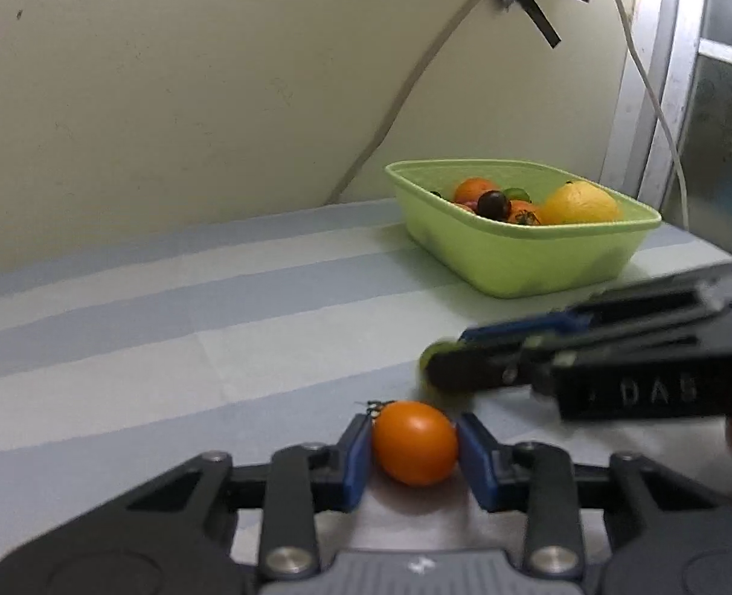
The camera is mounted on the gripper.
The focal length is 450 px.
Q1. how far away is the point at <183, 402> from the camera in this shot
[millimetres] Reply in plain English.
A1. Seen from the camera, the point at <183, 402> lies at a depth of 194 mm.

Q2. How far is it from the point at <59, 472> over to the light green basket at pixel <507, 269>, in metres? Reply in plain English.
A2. The distance of the point at <59, 472> from the light green basket at pixel <507, 269> is about 0.263 m.

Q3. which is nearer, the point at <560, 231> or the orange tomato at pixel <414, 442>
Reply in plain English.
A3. In this photo, of the point at <560, 231> and the orange tomato at pixel <414, 442>, the one closer to the camera is the orange tomato at pixel <414, 442>.

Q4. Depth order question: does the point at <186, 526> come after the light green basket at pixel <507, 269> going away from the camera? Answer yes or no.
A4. No.

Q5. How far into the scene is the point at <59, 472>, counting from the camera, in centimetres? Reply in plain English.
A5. In this image, the depth of the point at <59, 472> is roughly 15.1 cm.

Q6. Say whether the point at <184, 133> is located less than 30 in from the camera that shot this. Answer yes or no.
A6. Yes.

